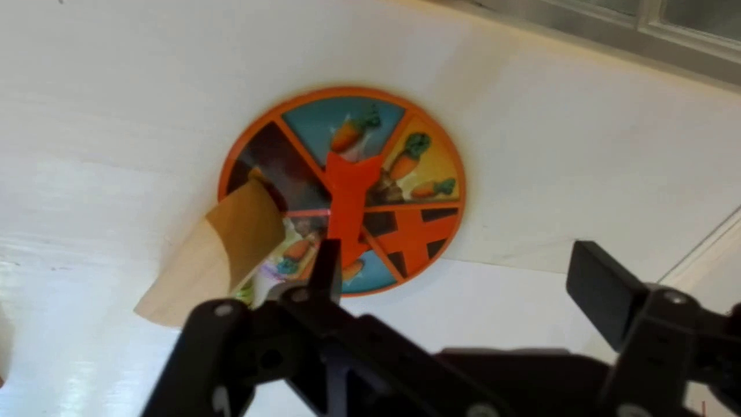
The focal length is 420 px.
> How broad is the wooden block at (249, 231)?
About 1.0 inches.
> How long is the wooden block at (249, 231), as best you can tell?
Somewhere around 2.5 inches.
